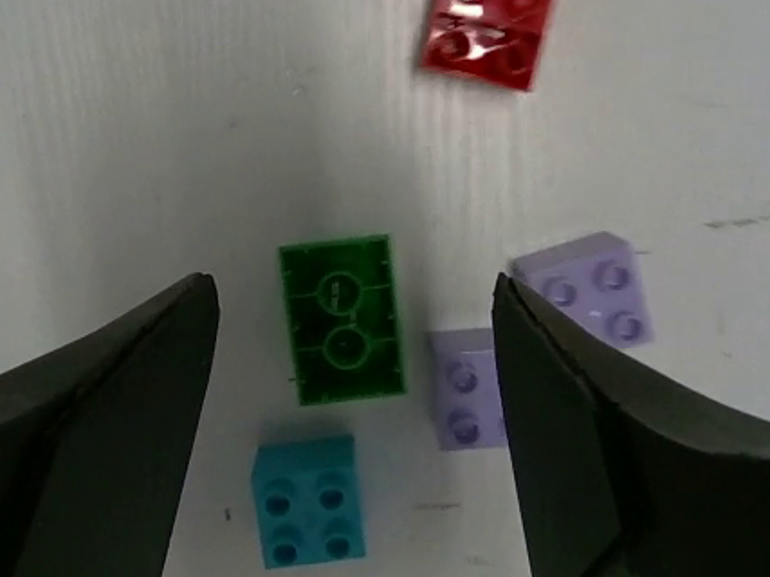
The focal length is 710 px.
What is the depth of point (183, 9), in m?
0.211
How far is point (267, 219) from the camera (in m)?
0.222
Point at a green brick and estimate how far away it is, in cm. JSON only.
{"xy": [336, 283], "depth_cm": 20.6}
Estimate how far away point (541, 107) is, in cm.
22.1
